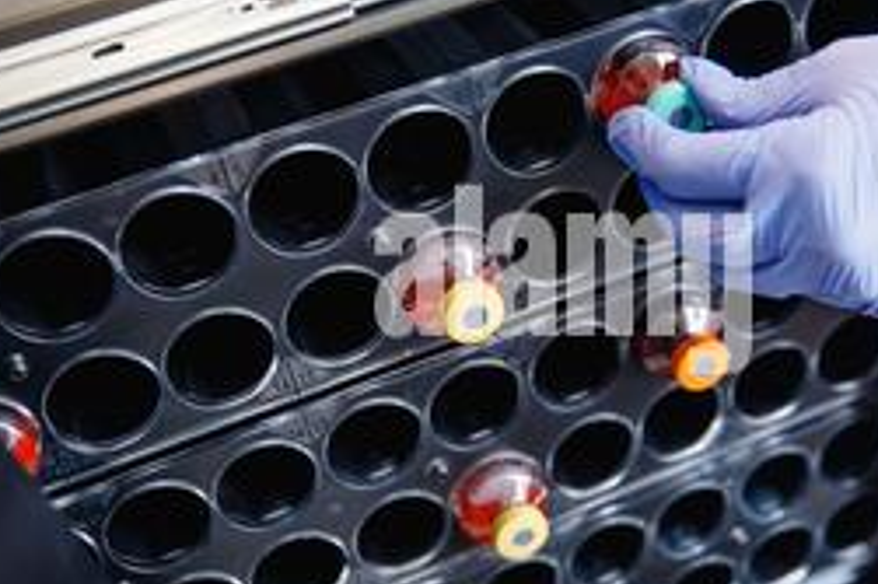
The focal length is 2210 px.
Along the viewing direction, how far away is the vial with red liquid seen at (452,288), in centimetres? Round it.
78 cm.
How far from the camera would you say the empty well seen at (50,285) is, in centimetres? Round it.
77 cm.
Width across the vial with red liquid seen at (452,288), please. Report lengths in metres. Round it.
0.04 m.
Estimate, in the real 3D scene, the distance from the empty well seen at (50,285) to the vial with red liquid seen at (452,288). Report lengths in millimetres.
139 mm.
